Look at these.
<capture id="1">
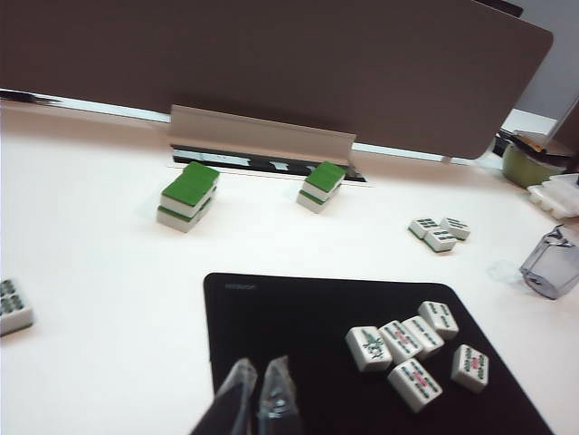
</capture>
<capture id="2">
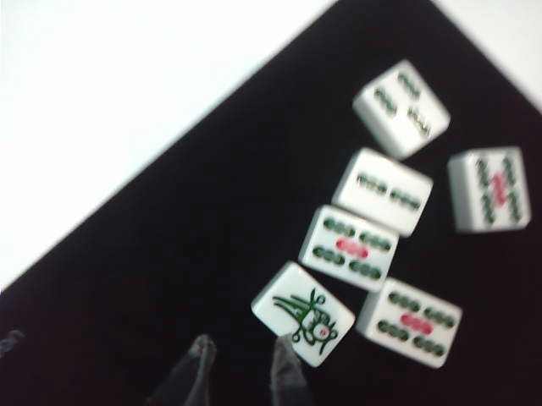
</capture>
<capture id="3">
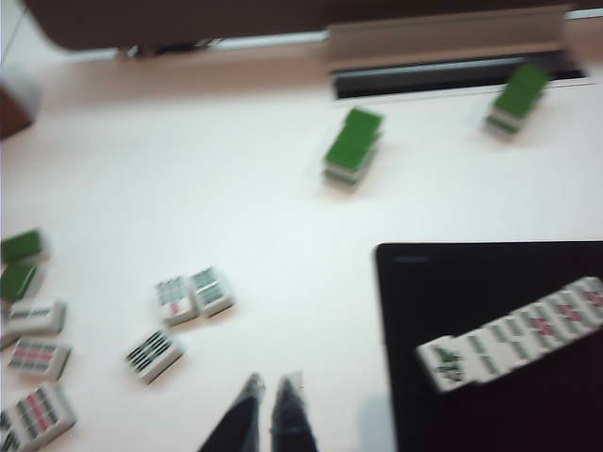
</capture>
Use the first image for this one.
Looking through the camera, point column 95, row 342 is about 37.2 centimeters away.
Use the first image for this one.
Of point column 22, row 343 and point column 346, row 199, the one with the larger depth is point column 346, row 199.
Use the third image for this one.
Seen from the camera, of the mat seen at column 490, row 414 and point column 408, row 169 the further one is point column 408, row 169.
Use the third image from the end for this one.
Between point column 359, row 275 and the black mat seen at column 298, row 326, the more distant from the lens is point column 359, row 275.
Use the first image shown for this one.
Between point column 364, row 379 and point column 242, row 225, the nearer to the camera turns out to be point column 364, row 379.
